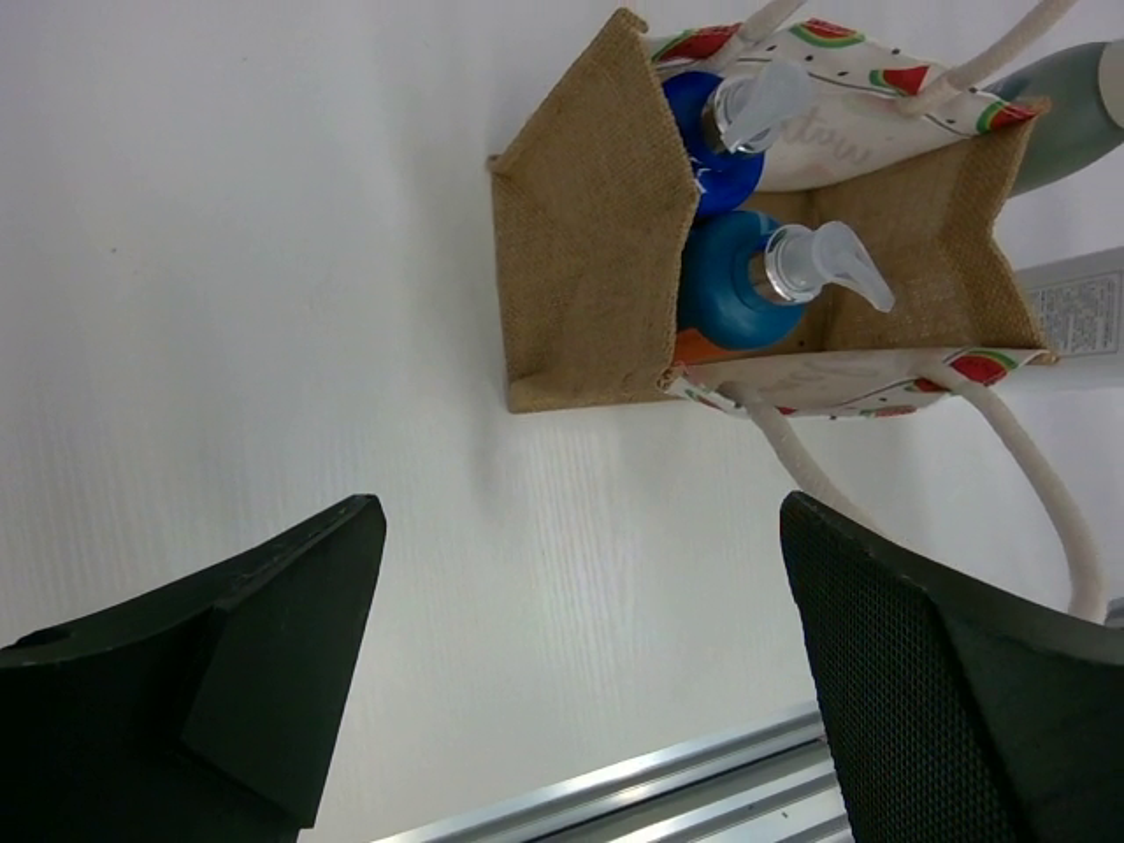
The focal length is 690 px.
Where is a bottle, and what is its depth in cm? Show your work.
Position in the image: (756, 271)
Edges: (750, 211), (786, 332)
Size in the image = √((786 - 750)² + (332 - 211)²) = 126 px
Physical size ≈ 4.9 cm
Depth = focal length · physical size / size in the image = 690 · 4.9 / 126 = 26.8 cm
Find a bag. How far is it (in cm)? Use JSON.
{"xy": [868, 122], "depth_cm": 32.3}
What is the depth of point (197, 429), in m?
0.316
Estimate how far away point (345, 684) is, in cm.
12.8
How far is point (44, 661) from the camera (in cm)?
6.0
